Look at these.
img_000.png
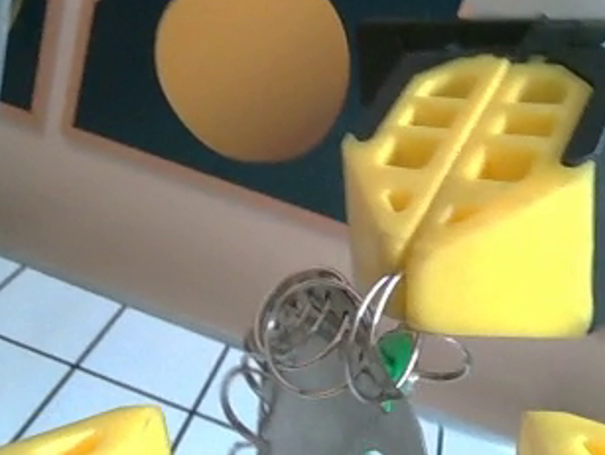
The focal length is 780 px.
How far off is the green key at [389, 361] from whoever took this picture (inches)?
It's about 5.4 in away.

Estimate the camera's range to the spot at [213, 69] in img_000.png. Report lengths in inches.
It's roughly 27.4 in from the lens.

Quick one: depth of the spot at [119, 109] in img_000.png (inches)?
Looks like 28.8 in.

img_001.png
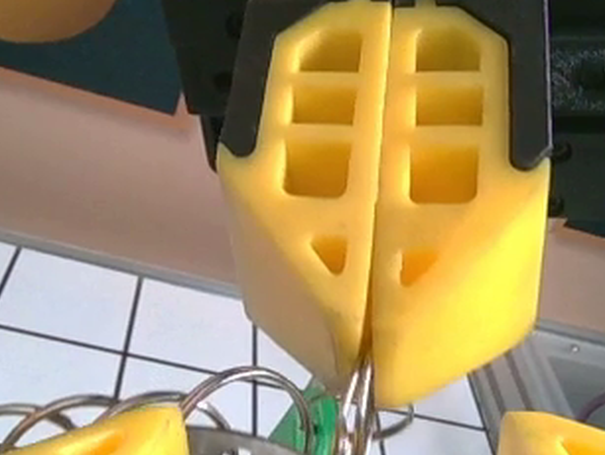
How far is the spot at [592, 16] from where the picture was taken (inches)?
I'd say 6.3 in.

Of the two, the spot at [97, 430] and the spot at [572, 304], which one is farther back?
The farther one is the spot at [572, 304].

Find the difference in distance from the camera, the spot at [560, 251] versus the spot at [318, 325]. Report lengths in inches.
Close to 26.6 in.

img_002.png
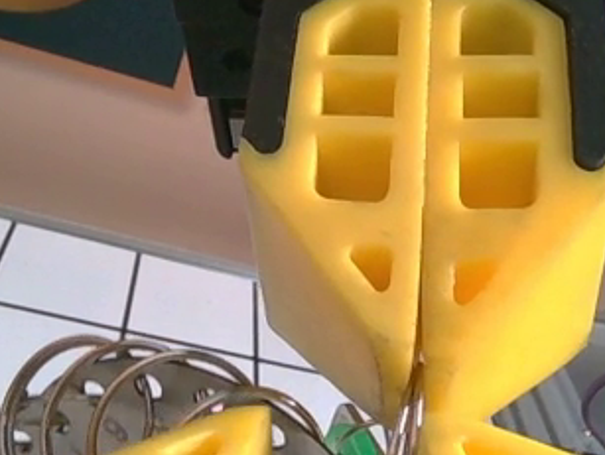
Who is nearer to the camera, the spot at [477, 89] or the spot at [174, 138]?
Pretty sure it's the spot at [477, 89].

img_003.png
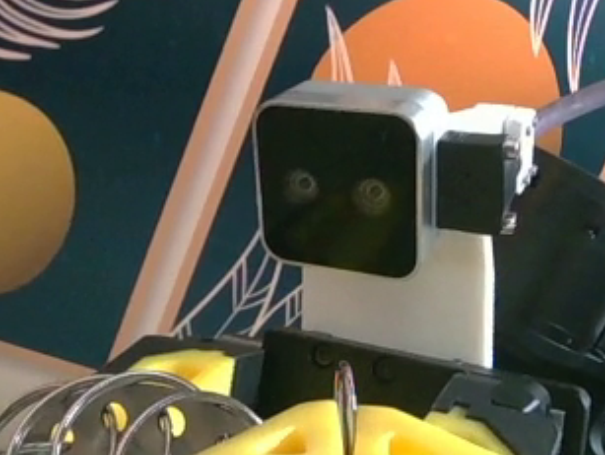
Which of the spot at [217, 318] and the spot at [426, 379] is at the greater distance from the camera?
It's the spot at [217, 318].

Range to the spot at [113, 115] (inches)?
The camera is 25.1 in from the spot at [113, 115].

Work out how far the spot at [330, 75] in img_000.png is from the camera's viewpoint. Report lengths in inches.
It's about 26.6 in away.

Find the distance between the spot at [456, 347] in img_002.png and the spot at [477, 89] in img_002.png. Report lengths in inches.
It comes to 1.5 in.

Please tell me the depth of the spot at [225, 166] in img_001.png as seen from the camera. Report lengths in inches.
About 4.8 in.

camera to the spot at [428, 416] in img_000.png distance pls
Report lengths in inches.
Depth: 28.0 in.

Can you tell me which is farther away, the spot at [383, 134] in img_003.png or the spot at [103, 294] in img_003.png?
The spot at [103, 294] in img_003.png, it's more distant.

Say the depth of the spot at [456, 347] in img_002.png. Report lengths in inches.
That's 3.6 in.

